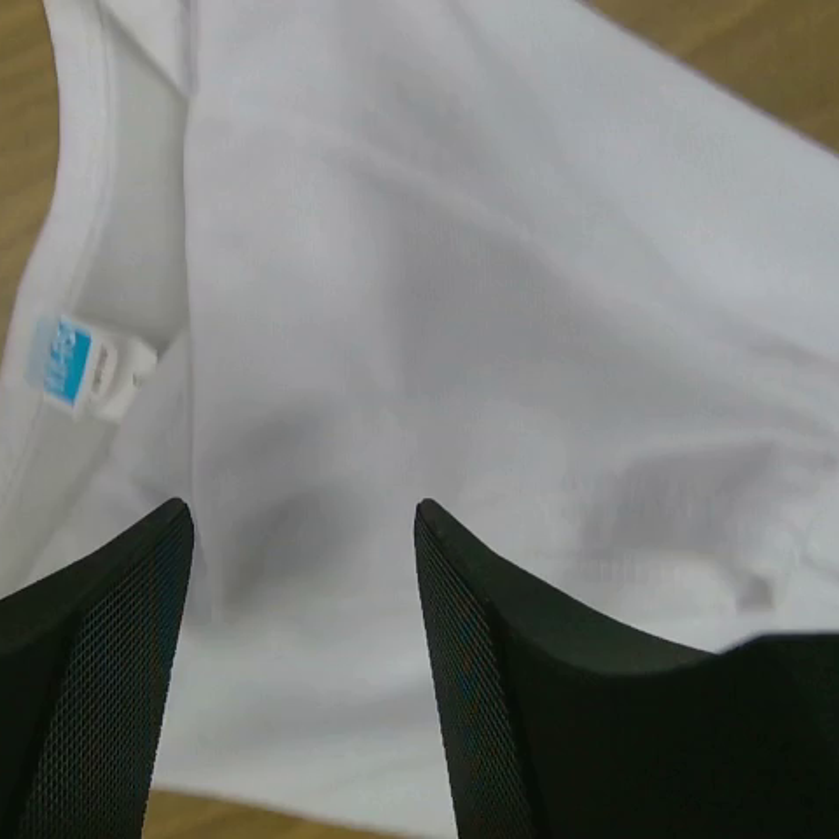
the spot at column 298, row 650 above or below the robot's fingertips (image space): below
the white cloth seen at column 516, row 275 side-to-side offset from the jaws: right: 0.06 meters
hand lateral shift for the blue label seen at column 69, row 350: left: 0.06 meters
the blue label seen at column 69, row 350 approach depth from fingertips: 0.05 meters
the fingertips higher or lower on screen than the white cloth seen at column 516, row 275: lower
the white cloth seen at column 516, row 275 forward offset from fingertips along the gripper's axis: 0.07 meters
